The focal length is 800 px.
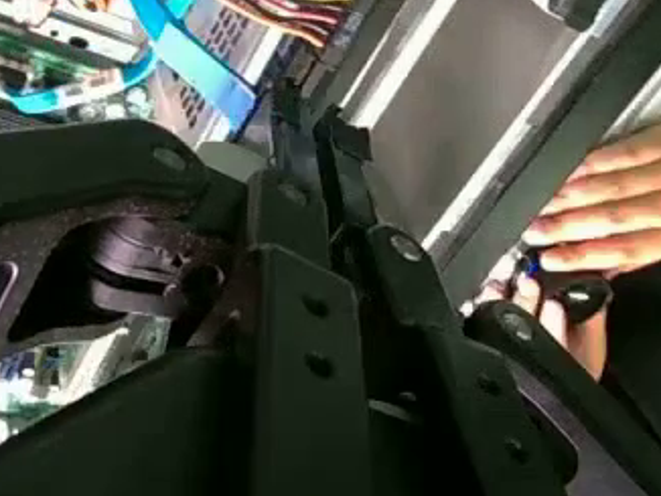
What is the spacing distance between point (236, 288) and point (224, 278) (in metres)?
0.02

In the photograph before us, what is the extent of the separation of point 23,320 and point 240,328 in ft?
0.10

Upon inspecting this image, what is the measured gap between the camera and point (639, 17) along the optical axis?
221 mm

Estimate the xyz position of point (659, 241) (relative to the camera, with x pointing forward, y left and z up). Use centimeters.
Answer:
(48.3, -19.0, 0.4)

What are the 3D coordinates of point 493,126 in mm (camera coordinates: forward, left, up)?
(278, -55, 42)

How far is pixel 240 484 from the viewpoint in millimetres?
69

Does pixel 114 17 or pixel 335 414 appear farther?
pixel 114 17

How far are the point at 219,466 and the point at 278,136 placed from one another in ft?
0.27

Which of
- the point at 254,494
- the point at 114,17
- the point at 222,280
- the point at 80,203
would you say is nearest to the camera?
the point at 254,494

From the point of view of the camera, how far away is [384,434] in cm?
9.2

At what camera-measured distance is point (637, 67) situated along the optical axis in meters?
0.23

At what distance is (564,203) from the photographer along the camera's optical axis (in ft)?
1.62

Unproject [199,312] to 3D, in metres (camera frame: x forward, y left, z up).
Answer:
(0.114, 0.019, -0.009)

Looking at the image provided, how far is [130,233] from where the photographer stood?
106 millimetres

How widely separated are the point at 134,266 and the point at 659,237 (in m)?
0.43

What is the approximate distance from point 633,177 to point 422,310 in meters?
0.40

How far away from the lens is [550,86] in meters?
0.25

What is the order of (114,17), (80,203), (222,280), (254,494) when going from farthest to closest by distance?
(114,17), (222,280), (80,203), (254,494)

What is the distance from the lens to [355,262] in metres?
0.13

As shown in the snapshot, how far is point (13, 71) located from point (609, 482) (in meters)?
0.31

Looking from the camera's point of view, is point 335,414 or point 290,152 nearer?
point 335,414

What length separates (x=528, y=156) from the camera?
0.813ft

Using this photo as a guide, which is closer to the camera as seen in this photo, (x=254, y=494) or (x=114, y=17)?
(x=254, y=494)
